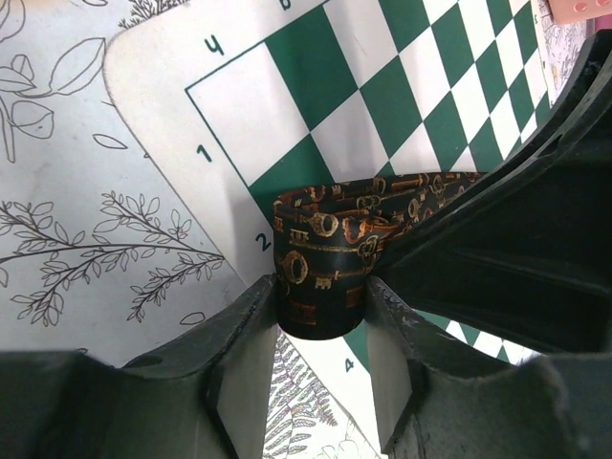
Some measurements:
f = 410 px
Query: what depth is point (x=518, y=25) at
Roughly is fine. Tell me briefly.
Result: 30 centimetres from the camera.
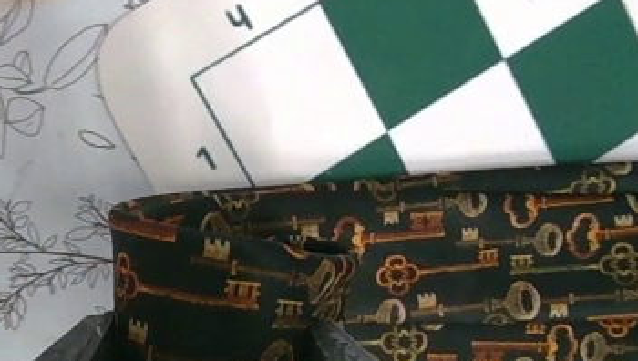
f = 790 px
Query: what depth is point (x=128, y=101) at
Roughly is fine. Tell me briefly.
Result: 19 centimetres from the camera.
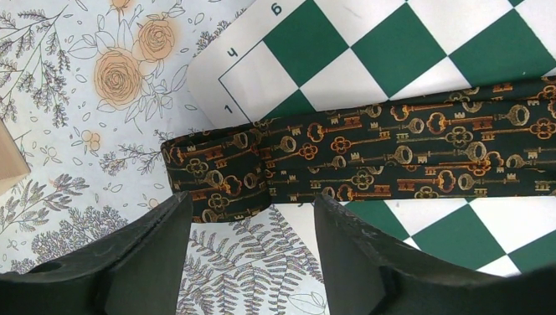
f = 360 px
Query: what depth is point (x=530, y=105) at
Roughly is fine. Tell me briefly.
Result: 19 centimetres from the camera.
